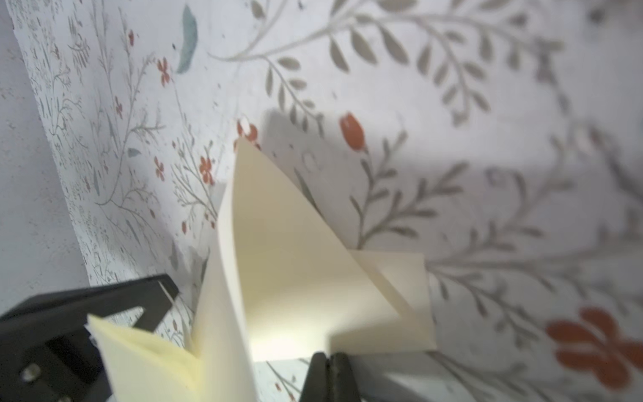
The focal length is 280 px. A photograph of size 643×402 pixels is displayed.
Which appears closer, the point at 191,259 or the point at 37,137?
the point at 191,259

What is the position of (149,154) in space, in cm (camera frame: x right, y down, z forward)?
(-10.4, -2.6, 17.6)

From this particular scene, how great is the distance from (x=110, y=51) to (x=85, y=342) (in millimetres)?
163

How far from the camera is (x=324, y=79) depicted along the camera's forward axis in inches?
2.96

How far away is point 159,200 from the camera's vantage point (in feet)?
0.597

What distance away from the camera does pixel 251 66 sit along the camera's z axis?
9.4 centimetres

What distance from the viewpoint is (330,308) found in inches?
3.56

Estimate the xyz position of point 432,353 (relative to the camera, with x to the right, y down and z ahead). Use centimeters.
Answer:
(2.8, 3.6, 7.0)

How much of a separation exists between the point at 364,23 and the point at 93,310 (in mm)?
181

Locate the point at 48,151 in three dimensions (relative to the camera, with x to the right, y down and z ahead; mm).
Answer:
(-493, -83, 535)

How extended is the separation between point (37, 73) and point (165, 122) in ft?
1.312

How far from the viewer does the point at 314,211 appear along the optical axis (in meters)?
0.088

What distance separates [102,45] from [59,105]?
22.0 cm

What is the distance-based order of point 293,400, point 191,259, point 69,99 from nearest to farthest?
1. point 293,400
2. point 191,259
3. point 69,99

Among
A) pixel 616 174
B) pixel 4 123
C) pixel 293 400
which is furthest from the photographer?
pixel 4 123

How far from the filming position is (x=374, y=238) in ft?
0.246

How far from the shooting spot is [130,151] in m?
0.201

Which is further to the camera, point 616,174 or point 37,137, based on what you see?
point 37,137

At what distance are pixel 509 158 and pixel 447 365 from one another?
0.049 metres

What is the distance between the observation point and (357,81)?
0.225 feet

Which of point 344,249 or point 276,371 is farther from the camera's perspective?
point 276,371

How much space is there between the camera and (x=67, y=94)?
11.69 inches

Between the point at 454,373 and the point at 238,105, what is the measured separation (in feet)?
0.334
